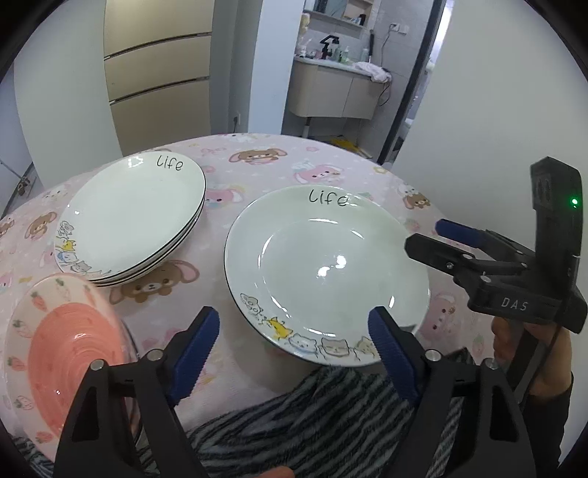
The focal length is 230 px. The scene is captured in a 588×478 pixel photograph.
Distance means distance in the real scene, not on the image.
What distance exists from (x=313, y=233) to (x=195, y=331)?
0.19 metres

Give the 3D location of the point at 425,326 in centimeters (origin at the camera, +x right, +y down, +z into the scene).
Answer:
(14.0, 8.4, 20.1)

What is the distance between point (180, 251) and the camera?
0.704 ft

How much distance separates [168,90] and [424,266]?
1198 mm

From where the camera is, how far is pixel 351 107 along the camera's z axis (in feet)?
4.72

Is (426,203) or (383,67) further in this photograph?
(383,67)

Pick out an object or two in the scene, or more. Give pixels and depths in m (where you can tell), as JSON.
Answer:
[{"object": "pink cartoon tablecloth", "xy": [265, 162], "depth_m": 0.339}, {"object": "striped sleeve", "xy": [312, 423], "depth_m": 0.097}, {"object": "pink carrot-pattern bowl", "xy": [63, 353]}]

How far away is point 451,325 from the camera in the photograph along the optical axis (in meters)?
0.21

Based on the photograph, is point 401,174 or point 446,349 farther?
point 401,174

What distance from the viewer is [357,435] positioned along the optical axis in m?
0.10

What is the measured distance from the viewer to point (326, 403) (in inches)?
4.30

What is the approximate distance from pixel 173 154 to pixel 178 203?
0.234 ft

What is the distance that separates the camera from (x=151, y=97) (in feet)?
2.42

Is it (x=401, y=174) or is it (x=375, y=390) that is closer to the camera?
(x=375, y=390)

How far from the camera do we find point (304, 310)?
0.20m

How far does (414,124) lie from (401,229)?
0.33 m

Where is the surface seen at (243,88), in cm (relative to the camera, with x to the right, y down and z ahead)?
(-31.3, -99.0, 112.2)

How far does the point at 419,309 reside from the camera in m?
0.18
